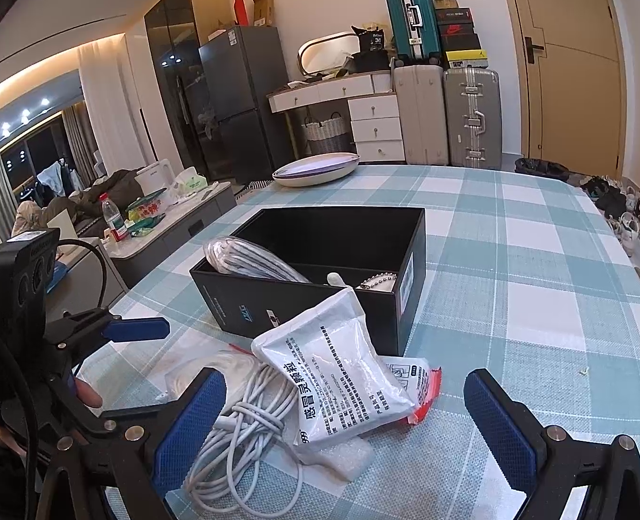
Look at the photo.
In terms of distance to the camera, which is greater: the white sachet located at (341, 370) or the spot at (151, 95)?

The spot at (151, 95).

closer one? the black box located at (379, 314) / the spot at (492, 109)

The black box located at (379, 314).

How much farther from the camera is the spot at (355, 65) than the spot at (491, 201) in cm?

125cm.

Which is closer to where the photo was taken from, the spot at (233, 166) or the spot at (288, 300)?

The spot at (288, 300).

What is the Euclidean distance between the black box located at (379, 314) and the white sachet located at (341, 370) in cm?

4cm.

